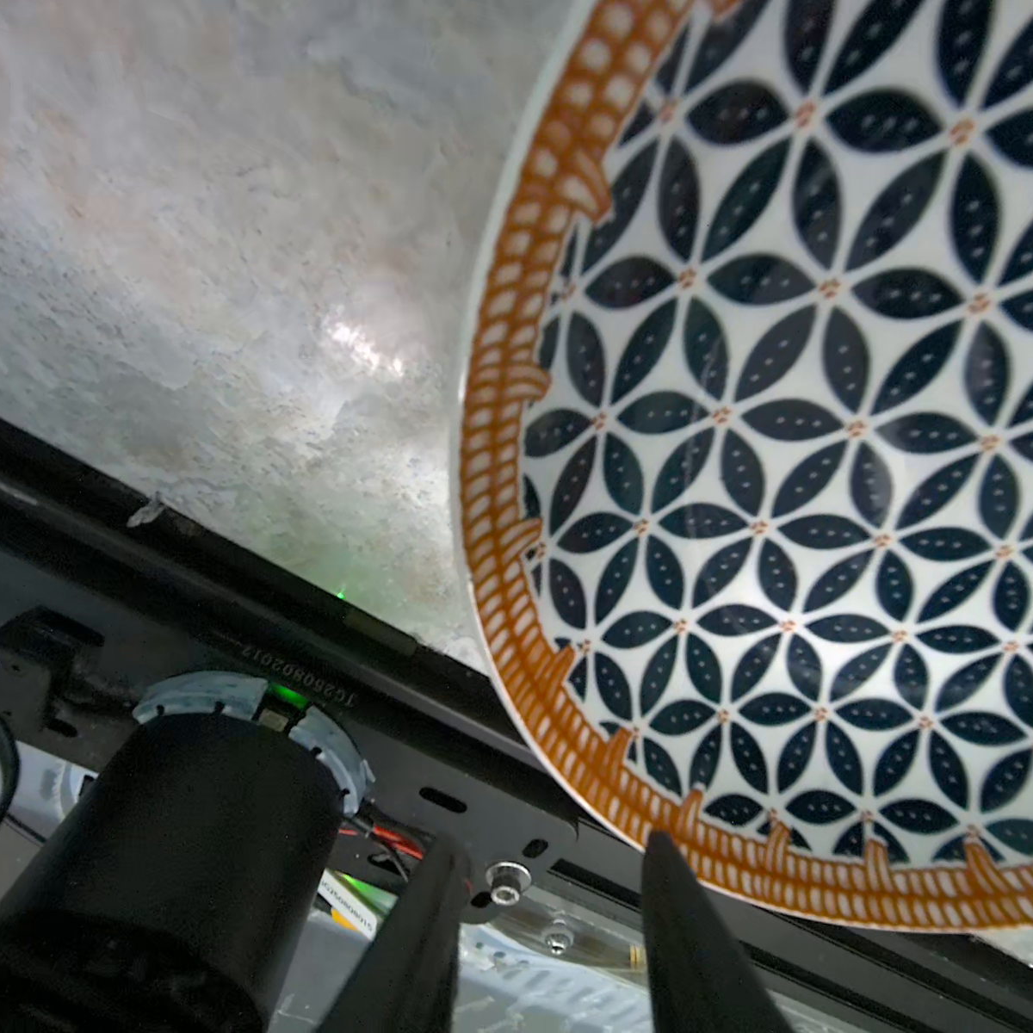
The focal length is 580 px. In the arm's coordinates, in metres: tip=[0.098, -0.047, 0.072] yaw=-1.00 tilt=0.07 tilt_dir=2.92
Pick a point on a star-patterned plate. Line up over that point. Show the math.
Star-patterned plate: pixel (924, 475)
Spot straight below the gripper: (547, 754)
Error right in the image ≈ 0.075 m
Error up in the image ≈ 0.042 m
Image right, in the arm's axes = (cos(yaw), sin(yaw)) = (cos(-1.00), sin(-1.00)) = (0.540, -0.841)
Image up, in the arm's axes = (-sin(yaw), cos(yaw)) = (0.841, 0.540)
Move = error right × image right + error up × image up = 0.075 × (0.540, -0.841) + 0.042 × (0.841, 0.540) = (0.076, -0.040) m
Goal = tip + move = (0.098, -0.047) + (0.076, -0.040) = (0.174, -0.087) m
Length of the move = √(0.076² + (-0.040)²) = 0.086 m
Lined up before the move (within 0.02 m)? 0.086 ≥ 0.02, so no
